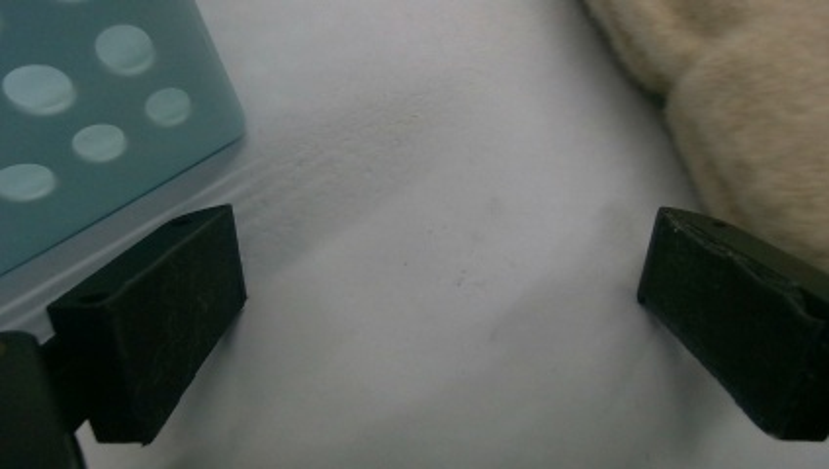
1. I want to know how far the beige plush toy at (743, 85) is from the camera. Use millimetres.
About 94 millimetres.
